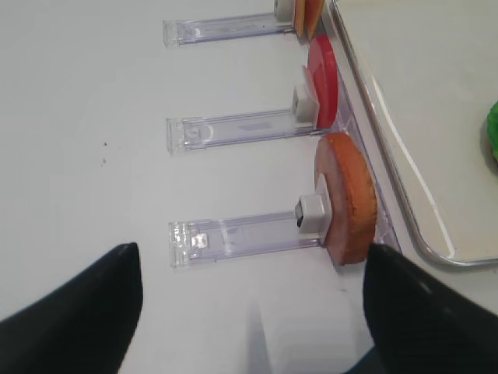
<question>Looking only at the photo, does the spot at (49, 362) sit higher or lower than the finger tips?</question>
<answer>lower</answer>
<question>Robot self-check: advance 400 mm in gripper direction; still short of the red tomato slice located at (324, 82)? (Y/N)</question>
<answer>N</answer>
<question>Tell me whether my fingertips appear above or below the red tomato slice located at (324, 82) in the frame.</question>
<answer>below</answer>
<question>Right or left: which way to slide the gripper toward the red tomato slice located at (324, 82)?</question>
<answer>right</answer>
